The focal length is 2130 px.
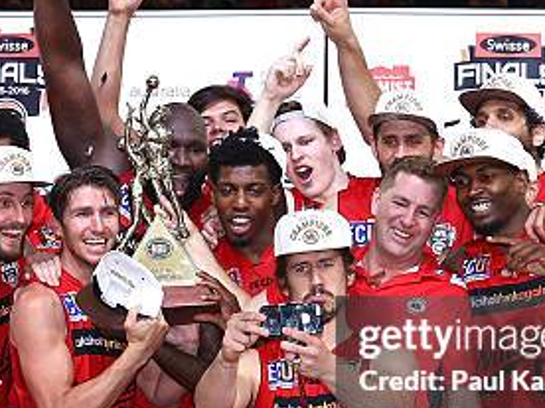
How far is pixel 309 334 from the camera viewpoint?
718cm

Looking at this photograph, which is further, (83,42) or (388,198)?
(83,42)

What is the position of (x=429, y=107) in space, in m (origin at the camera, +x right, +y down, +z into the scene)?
(0.74, -0.46, 10.08)

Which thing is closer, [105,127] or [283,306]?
[283,306]

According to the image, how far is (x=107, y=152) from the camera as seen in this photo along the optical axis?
888cm

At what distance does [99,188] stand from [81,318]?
0.48 metres

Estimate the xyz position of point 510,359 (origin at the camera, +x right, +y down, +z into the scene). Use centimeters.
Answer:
(89, 58, 797)

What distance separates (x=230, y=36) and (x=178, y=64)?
0.91 feet

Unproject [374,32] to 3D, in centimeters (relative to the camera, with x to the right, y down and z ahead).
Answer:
(48, -82, 1014)

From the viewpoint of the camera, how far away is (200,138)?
27.8 feet

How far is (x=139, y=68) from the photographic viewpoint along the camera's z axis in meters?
10.1

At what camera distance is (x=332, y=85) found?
33.1 feet

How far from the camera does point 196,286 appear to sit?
742 cm

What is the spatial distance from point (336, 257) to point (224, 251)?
3.46 ft

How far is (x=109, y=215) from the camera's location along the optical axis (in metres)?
7.76

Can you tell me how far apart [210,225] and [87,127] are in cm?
80

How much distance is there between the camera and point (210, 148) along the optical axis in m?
8.37

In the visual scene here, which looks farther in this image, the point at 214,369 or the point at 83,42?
the point at 83,42

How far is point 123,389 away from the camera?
24.4ft

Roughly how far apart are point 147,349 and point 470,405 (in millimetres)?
1453

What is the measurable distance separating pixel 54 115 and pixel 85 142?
0.18 metres
